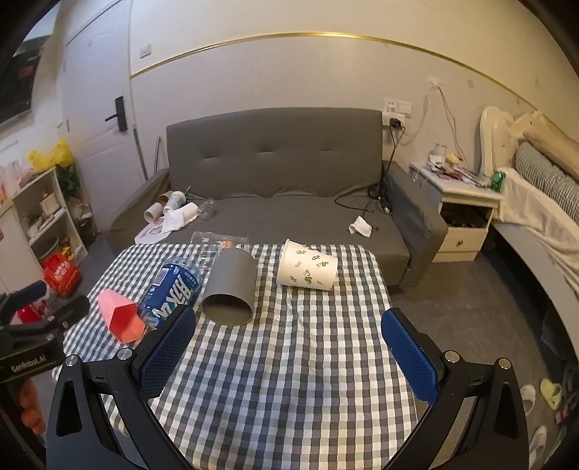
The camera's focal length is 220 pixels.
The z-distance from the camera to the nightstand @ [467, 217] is 102.6 cm.
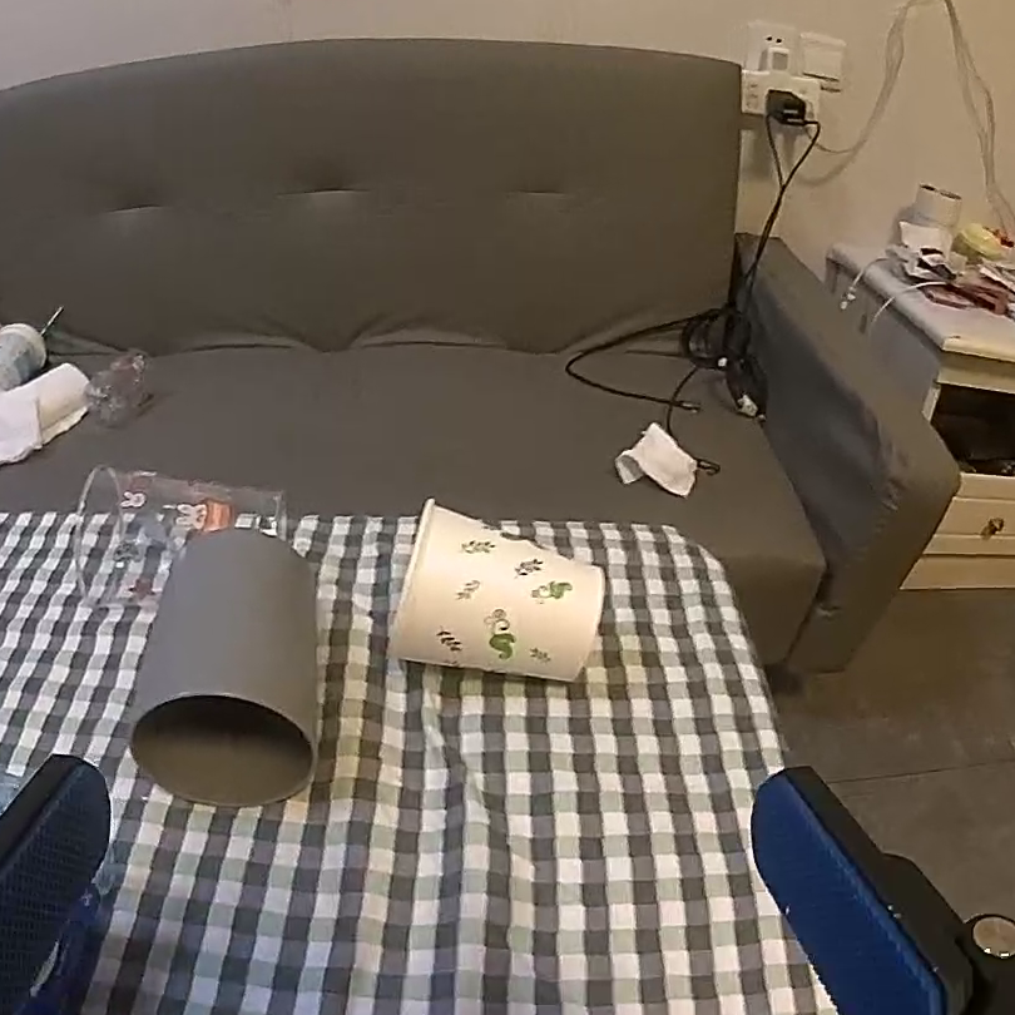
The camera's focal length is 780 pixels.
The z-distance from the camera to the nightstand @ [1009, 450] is 106.8 cm.
